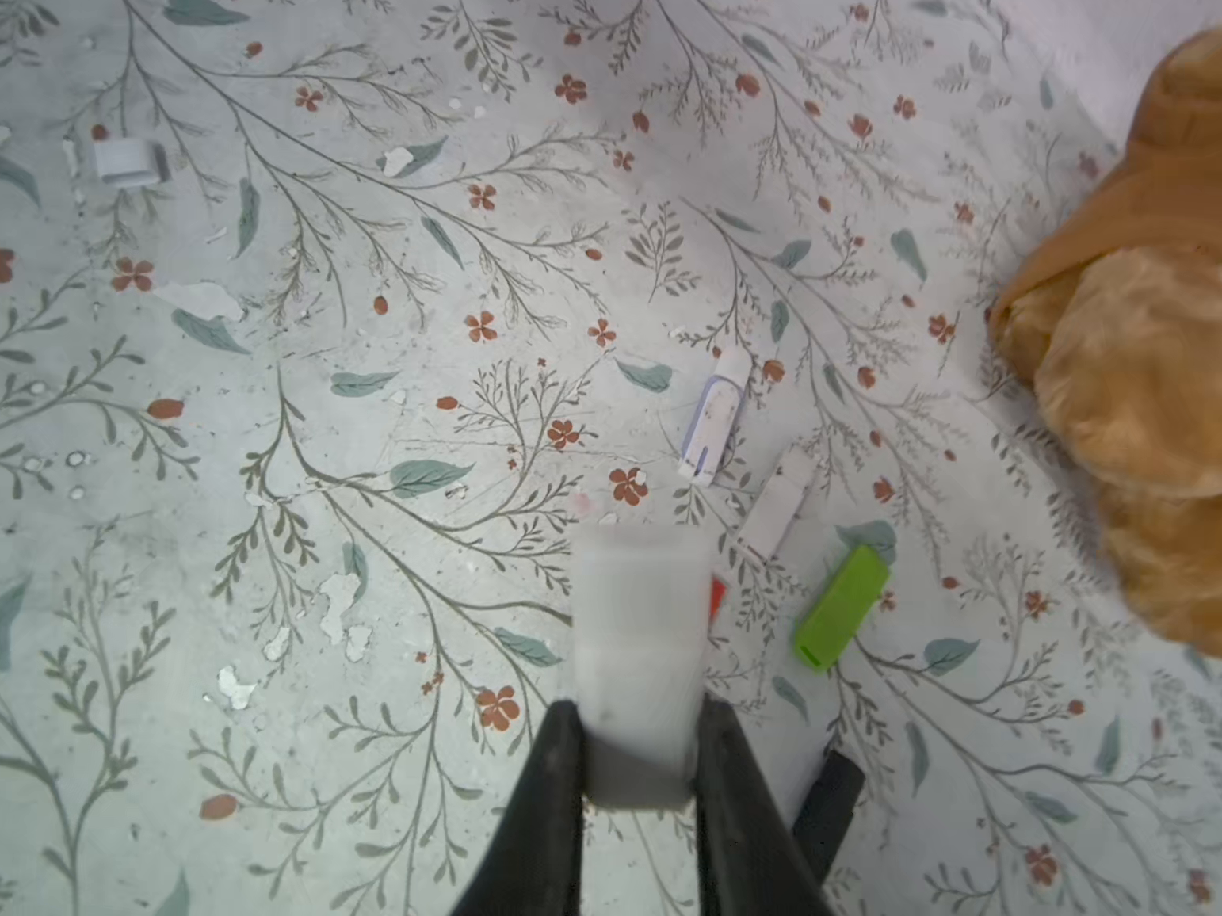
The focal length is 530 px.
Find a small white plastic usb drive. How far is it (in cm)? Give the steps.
Location: (712, 424)
Edge pixels: (691, 481), (740, 347)
Size in pixels = √((740 - 691)² + (481 - 347)²) = 143 px
Real size ≈ 6.9 cm
Depth = focal length × real size / size in pixels = 530 × 6.9 / 143 = 25.6 cm
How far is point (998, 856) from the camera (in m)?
0.234
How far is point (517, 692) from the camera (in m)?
0.205
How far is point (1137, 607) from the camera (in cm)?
23.1
